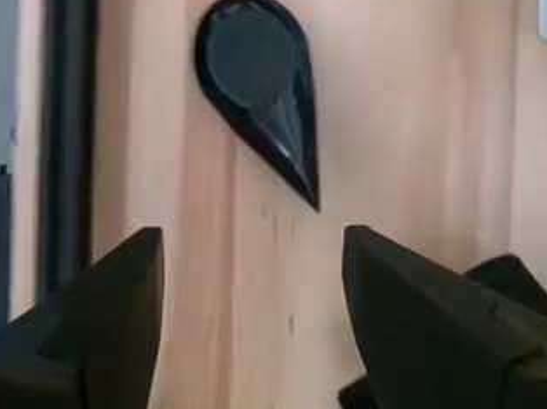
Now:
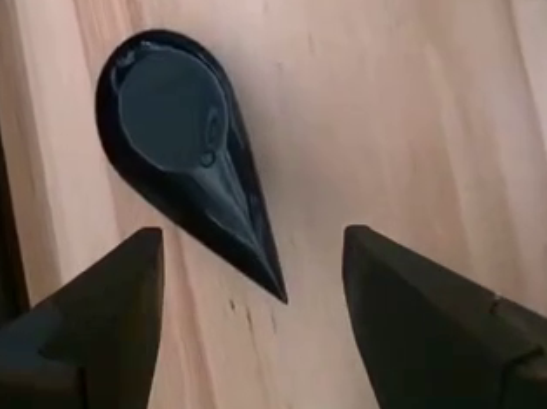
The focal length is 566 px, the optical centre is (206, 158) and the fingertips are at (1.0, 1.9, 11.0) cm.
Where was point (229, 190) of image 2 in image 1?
[287, 126]
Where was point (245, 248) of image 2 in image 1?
[293, 170]
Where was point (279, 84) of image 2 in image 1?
[340, 57]
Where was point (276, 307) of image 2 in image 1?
[304, 215]
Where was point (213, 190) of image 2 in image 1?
[278, 123]
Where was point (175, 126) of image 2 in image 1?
[256, 70]
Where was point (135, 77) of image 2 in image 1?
[230, 26]
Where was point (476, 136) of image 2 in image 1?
[470, 131]
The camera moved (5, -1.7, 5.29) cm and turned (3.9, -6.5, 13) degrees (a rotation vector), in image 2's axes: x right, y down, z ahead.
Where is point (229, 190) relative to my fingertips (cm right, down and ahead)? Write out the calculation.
Match in image 1: (287, 126)
Lens distortion: small
Without the rotation = (287, 126) rotated by (-3.9, 6.5, -13) degrees = (348, 139)
Shift in x = 348 - 229 = 119 px
Pixels from centre = 348 - 206 = 142 px
Depth = (focal length · move right - pixels from centre · move ahead) / shift = (566 · 5 - 142 · 5.29) / 119 = (2830 - 751.18) / 119 = 2078.82 / 119 = 17.5 cm
Right of the camera = (x - centre x) · depth / focal length = (229 - 206) · 17.5 / 566 = 0.7 cm
Down from the camera = (y - centre y) · depth / focal length = (190 - 158) · 17.5 / 566 = 1.0 cm
From the fingertips = (right, down, depth) - fingertips = (0.7, 1.0, 17.5) - (1.0, 1.9, 11.0) = (-0.3, -0.9, 6.5) cm
Would closing now pinch that exact spot? no
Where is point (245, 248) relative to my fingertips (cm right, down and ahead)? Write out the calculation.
Match in image 1: (293, 170)
Lens distortion: small
Without the rotation = (293, 170) rotated by (-3.9, 6.5, -13) degrees = (365, 181)
Shift in x = 365 - 245 = 120 px
Pixels from centre = 365 - 206 = 159 px
Depth = (focal length · move right - pixels from centre · move ahead) / shift = (566 · 5 - 159 · 5.29) / 120 = (2830 - 841.11) / 120 = 1988.89 / 120 = 16.6 cm
Right of the camera = (x - centre x) · depth / focal length = (245 - 206) · 16.6 / 566 = 1.1 cm
Down from the camera = (y - centre y) · depth / focal length = (248 - 158) · 16.6 / 566 = 2.6 cm
From the fingertips = (right, down, depth) - fingertips = (1.1, 2.6, 16.6) - (1.0, 1.9, 11.0) = (0.1, 0.7, 5.6) cm
Would closing now pinch that exact spot? no
